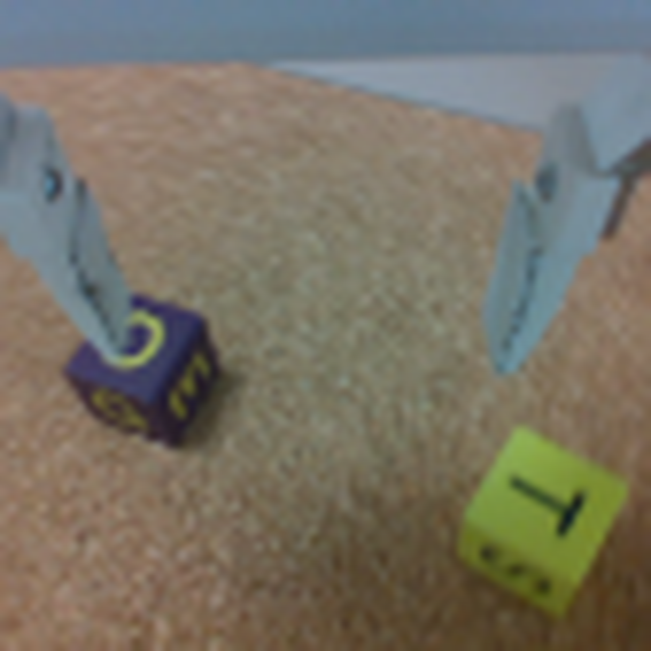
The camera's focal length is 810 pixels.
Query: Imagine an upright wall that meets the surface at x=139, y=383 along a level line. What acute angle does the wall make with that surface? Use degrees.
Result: 89°.
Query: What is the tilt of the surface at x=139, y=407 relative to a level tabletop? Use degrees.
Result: 88°.
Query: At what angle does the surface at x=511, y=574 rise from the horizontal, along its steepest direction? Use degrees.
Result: 89°.
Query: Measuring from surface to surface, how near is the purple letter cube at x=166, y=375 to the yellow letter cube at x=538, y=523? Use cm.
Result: 10.0 cm.
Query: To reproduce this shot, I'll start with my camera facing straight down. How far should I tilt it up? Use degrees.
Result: 34°.
